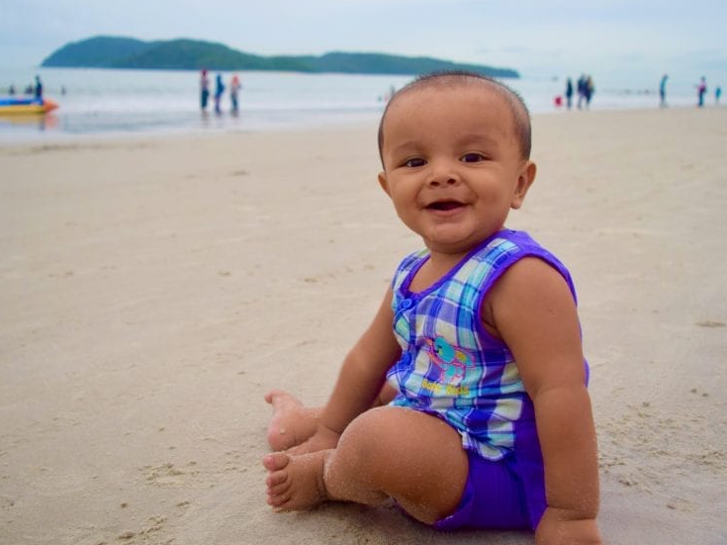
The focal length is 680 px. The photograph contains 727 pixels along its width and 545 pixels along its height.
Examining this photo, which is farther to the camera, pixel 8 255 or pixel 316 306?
pixel 8 255

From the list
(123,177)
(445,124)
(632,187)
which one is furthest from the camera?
(123,177)

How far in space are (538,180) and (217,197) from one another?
10.4 ft

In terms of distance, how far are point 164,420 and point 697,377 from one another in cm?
180

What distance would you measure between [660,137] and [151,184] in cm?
912

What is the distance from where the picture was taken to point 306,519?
1.65 m

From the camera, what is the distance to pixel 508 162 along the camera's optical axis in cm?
156

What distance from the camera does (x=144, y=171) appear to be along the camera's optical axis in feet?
26.5

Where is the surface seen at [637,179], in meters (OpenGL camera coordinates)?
(2.70, 0.92, -6.80)

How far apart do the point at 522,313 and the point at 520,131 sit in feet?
1.44

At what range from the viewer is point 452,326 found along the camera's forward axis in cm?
154

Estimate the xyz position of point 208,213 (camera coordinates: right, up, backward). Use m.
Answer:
(-1.25, 0.48, -5.43)

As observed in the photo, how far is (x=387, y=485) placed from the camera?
1.49m

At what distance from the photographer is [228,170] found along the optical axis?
818cm

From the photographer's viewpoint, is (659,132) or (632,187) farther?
(659,132)

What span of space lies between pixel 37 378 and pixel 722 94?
203ft

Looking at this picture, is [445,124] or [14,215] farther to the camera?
[14,215]

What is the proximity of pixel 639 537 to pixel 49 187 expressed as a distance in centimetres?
665

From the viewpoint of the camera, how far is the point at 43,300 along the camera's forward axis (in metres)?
3.31

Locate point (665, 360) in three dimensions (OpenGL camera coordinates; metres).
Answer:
(1.10, -0.32, -2.51)

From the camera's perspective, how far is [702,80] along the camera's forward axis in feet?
103

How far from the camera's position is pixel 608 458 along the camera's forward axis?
1900mm

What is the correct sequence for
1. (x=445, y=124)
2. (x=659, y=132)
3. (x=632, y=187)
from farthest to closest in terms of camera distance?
(x=659, y=132) > (x=632, y=187) > (x=445, y=124)
